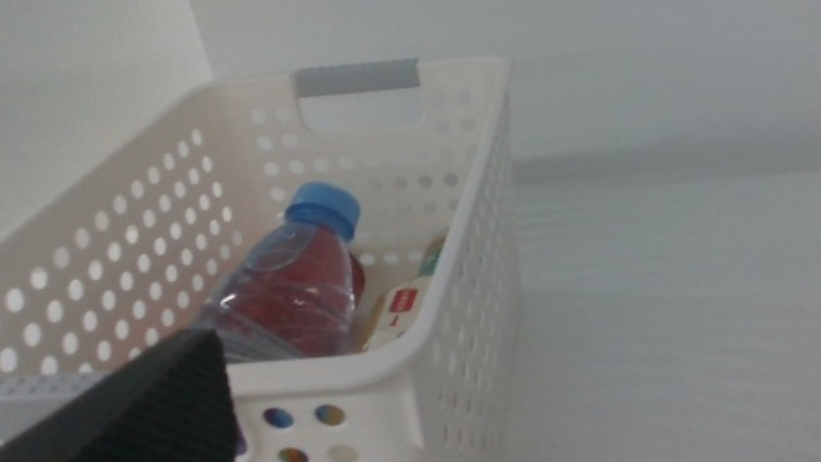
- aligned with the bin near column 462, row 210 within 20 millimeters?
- No.
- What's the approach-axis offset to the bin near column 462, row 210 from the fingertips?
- Around 15.4 centimeters.
